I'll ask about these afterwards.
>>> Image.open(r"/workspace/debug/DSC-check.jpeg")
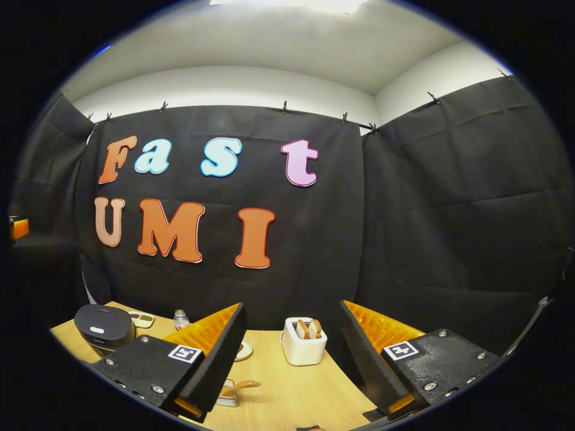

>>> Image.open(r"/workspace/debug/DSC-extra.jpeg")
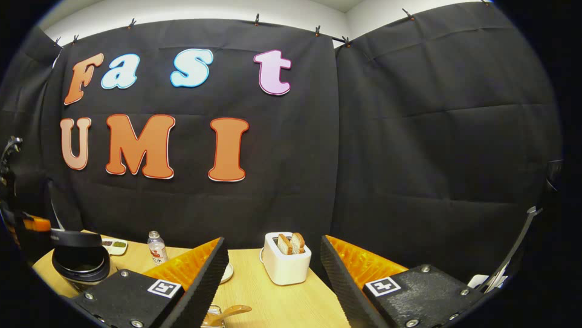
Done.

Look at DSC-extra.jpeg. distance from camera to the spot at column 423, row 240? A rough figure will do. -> About 562 mm.
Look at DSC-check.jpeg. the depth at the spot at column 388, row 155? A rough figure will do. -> About 880 mm.
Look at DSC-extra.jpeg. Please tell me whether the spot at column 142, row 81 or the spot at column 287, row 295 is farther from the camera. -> The spot at column 142, row 81.
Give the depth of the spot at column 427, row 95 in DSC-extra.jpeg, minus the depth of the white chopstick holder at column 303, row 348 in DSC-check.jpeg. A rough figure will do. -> 109 mm.
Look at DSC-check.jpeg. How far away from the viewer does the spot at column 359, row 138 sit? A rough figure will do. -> About 1012 mm.
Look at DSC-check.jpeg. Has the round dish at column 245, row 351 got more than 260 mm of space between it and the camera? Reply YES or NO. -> YES.
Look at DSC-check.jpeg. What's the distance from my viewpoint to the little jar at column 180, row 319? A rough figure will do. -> About 522 mm.
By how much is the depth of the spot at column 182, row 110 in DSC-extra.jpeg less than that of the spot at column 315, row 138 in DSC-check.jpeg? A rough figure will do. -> 258 mm.
